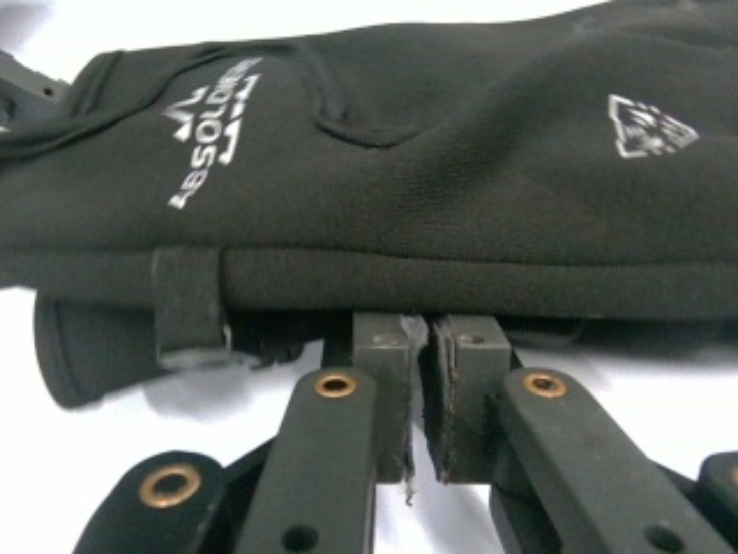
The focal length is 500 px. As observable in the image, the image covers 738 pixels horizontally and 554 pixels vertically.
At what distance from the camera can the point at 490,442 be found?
73 millimetres

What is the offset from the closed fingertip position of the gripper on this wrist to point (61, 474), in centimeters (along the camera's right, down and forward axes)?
(-7.8, 3.9, 0.1)

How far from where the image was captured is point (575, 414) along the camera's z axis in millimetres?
61

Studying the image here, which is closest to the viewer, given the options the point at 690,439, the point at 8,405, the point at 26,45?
the point at 690,439

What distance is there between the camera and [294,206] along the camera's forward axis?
8.0 cm

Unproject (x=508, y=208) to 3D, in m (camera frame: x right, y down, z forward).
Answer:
(0.022, -0.011, 0.081)

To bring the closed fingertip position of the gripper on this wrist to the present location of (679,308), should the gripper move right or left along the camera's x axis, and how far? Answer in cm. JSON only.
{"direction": "right", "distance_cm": 4.0}

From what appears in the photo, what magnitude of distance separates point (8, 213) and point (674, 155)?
11.9 cm

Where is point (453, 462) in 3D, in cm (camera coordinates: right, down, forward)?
(1.3, 2.8, 7.5)

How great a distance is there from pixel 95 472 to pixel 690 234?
0.417 ft

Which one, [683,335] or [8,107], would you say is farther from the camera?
[8,107]

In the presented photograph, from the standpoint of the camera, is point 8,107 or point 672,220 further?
point 8,107

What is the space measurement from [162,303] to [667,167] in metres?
0.086

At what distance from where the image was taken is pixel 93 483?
0.364ft

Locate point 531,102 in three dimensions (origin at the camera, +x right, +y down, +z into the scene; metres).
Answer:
(0.029, -0.031, 0.089)

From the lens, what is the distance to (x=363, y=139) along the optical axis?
9.0 cm

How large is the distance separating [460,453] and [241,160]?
0.200 feet

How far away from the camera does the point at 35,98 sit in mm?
138

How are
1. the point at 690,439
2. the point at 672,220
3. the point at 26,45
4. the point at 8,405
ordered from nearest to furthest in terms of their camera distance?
the point at 672,220, the point at 690,439, the point at 8,405, the point at 26,45

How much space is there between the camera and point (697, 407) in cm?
10.2

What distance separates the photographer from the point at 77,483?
0.112 m

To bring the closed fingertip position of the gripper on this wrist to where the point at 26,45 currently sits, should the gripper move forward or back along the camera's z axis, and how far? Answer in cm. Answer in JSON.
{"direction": "forward", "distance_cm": 8.4}

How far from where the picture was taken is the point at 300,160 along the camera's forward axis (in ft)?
0.284

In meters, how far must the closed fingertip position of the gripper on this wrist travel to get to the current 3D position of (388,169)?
0.040

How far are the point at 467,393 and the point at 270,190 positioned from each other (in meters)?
0.044

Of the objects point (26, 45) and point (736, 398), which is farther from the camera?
point (26, 45)
